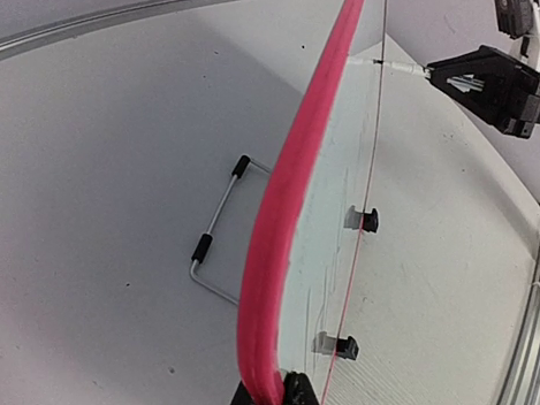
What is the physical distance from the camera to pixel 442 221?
533 mm

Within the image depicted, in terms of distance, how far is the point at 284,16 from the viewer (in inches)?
25.23

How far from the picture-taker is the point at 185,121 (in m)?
0.425

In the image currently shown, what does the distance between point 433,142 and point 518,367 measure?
0.395 metres

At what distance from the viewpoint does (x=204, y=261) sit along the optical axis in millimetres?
352

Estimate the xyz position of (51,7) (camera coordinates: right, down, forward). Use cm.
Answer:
(-28.3, -24.7, 40.7)

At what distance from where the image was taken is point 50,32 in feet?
1.335

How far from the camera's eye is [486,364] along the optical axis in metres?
0.431

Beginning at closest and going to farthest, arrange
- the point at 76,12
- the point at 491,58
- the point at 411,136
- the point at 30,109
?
1. the point at 491,58
2. the point at 30,109
3. the point at 76,12
4. the point at 411,136

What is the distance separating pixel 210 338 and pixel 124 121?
23.6cm

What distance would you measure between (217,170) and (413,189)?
0.293 meters

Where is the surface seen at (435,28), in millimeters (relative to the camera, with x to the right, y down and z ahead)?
(366, -384, 755)

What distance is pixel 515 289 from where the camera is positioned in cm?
53.8

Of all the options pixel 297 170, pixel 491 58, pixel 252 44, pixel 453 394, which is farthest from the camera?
pixel 252 44

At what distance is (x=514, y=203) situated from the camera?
26.58 inches

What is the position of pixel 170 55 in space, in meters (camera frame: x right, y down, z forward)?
(-0.128, -0.187, 0.467)

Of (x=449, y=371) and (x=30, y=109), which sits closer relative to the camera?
(x=30, y=109)

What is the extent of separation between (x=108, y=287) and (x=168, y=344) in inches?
2.68

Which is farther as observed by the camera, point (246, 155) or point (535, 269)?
point (535, 269)

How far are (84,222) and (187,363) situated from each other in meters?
0.149

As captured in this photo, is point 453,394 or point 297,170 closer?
point 297,170

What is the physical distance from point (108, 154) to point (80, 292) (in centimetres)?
14.1

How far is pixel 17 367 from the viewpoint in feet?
0.774
